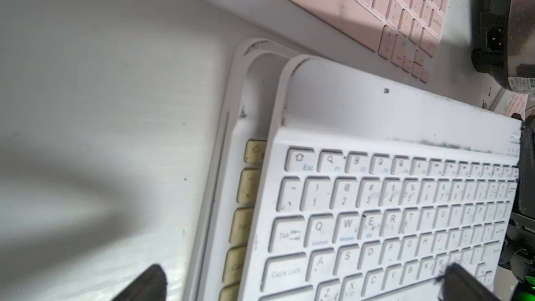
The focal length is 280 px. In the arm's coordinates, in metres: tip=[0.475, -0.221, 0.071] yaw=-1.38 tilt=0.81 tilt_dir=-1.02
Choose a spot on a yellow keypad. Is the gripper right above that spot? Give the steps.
Yellow keypad: pixel (247, 218)
Where the gripper would land: (255, 240)
Error right in the image ≈ 0.002 m
Error up in the image ≈ 0.005 m
Image right, in the arm's axes = (cos(yaw), sin(yaw)) = (cos(-1.38), sin(-1.38)) = (0.190, -0.982)
Image up, in the arm's axes = (-sin(yaw), cos(yaw)) = (0.982, 0.190)
Move = error right * image right + error up * image up = 0.002 * (0.190, -0.982) + 0.005 * (0.982, 0.190) = (0.005, -0.001) m
Target = tip + move = (0.475, -0.221) + (0.005, -0.001) = (0.480, -0.222) m
Length of the move = sqrt(0.005^2 + (-0.001)^2) = 0.005 m
Lined up (within 0.02 m)? 0.005 < 0.02, so yes
